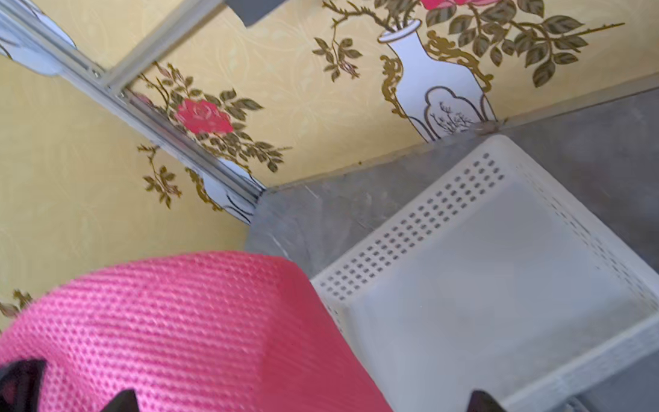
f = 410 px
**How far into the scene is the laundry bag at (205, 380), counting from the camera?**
155mm.

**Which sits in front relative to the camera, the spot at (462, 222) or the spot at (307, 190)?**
That would be the spot at (462, 222).

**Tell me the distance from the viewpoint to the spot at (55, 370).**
Roughly 188mm.

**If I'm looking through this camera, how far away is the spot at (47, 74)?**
It's about 704mm away.

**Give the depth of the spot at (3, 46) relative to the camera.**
Somewhere near 653mm.

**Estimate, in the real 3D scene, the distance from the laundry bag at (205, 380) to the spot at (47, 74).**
Roughly 787mm.

